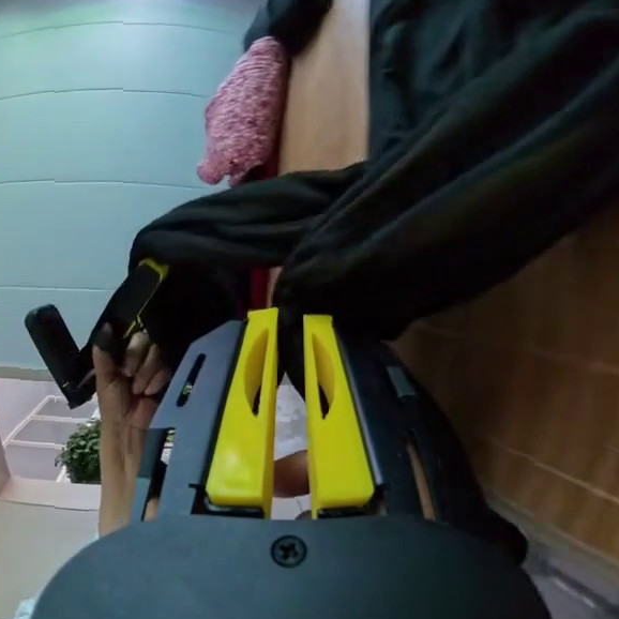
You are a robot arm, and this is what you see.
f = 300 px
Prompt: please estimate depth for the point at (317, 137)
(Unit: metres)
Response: 0.49 m

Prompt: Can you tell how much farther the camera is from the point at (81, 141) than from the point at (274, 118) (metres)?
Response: 0.54 m

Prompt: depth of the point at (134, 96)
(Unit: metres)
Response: 1.26 m

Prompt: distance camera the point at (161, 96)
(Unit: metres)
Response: 1.31 m

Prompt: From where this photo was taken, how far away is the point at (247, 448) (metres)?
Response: 0.07 m

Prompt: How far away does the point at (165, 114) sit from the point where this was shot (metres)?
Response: 1.34 m

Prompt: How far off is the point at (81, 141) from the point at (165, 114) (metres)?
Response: 0.50 m

